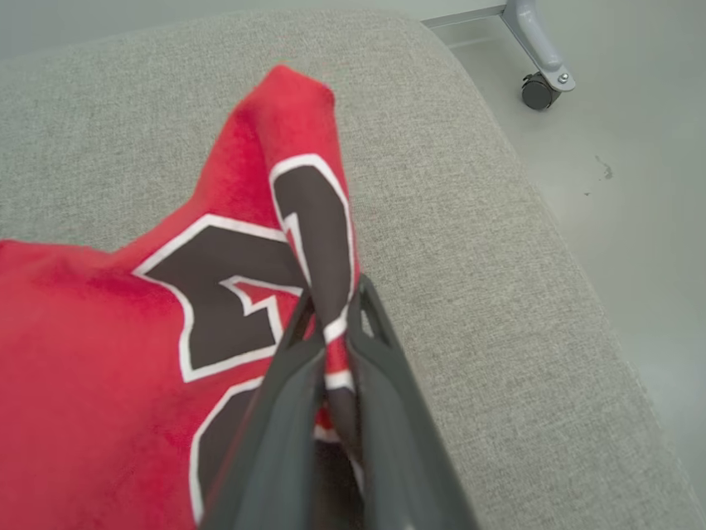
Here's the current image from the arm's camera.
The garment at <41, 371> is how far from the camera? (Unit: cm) 14.6 centimetres.
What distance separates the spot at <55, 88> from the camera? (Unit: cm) 20.4 centimetres.
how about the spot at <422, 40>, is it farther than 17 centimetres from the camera Yes.
